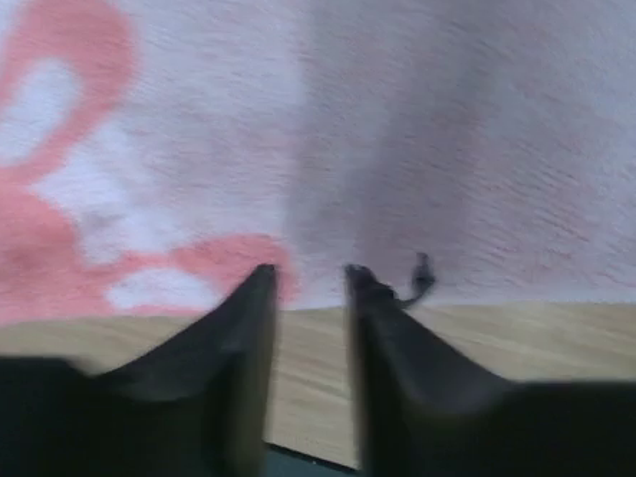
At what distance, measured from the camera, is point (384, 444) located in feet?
0.243

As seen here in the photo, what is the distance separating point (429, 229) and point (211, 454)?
104mm

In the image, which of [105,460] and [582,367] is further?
[582,367]

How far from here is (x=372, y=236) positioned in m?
0.166

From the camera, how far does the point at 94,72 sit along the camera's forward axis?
15.3 centimetres

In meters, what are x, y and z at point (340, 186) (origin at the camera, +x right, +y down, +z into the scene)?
(0.006, -0.015, 0.156)

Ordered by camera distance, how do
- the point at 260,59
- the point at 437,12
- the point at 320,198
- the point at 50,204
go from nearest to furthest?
the point at 437,12 < the point at 260,59 < the point at 320,198 < the point at 50,204

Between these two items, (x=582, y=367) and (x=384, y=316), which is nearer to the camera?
(x=384, y=316)

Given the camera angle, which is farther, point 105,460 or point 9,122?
point 9,122

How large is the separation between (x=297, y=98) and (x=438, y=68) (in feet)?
0.119

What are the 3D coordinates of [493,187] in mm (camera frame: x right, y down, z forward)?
(44, -13, 142)

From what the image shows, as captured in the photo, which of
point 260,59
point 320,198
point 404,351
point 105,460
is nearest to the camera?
point 105,460

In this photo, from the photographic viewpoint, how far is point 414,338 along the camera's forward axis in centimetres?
9.3

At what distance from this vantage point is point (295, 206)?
0.167 metres

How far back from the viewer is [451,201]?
14.9 centimetres

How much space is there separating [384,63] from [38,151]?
0.122 metres

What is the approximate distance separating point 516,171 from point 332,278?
7.1cm

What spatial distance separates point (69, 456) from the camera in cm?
3.8

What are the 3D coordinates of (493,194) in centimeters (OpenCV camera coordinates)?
(4.5, -1.1, 14.4)

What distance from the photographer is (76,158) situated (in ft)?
0.592

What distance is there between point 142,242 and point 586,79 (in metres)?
0.149

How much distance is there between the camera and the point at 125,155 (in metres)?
0.173
